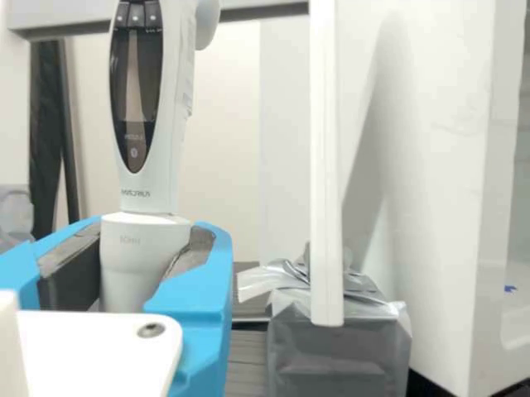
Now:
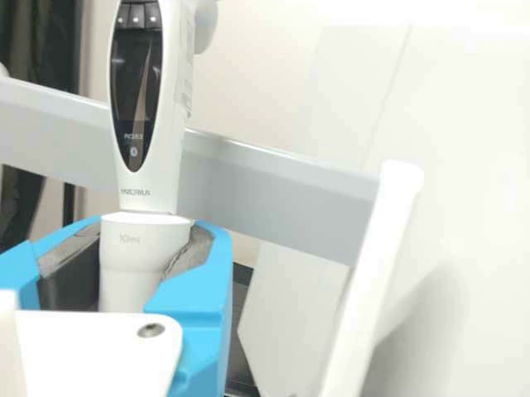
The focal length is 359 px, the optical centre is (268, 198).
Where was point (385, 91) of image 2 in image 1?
out of view
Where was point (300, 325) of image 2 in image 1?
[305, 191]
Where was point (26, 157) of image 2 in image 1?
[47, 14]
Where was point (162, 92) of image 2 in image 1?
moved
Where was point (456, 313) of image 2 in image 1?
[402, 39]
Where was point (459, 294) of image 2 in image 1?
[399, 25]
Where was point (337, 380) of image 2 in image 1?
[318, 77]
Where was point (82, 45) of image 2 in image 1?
[70, 111]
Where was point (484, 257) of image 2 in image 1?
out of view
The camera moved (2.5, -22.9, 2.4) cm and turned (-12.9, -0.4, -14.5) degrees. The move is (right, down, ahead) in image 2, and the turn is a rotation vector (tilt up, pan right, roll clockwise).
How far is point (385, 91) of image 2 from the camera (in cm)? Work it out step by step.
Match in image 1: out of view, so can't triangulate
Depth: about 30.4 cm
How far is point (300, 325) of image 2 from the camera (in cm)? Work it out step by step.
Match in image 1: (305, 191)
Lens distortion: small
With the camera's turn undone = (305, 191) rotated by (12.9, 0.4, 14.5) degrees = (320, 119)
Parallax in y = 119 - 325 = -206 px
Pixels from centre = 119 - 198 = -79 px
Depth = (focal length * move down - pixels from centre * move ahead) / parallax = (359 * (-22.9) - (-79) * 2.4) / (-206) = (-8221.1 - (-189.6)) / (-206) = -8031.5 / (-206) = 39.0 cm
